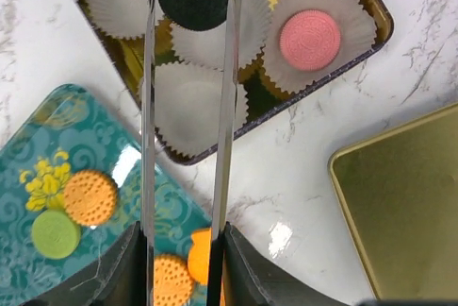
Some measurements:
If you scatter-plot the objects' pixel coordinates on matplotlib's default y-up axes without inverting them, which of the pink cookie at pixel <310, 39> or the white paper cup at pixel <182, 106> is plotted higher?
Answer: the white paper cup
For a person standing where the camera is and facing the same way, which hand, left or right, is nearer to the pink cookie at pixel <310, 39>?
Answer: right
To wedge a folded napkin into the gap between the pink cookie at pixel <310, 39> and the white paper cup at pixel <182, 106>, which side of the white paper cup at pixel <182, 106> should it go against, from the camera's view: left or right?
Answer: right
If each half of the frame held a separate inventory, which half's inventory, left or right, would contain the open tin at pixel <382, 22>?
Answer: right
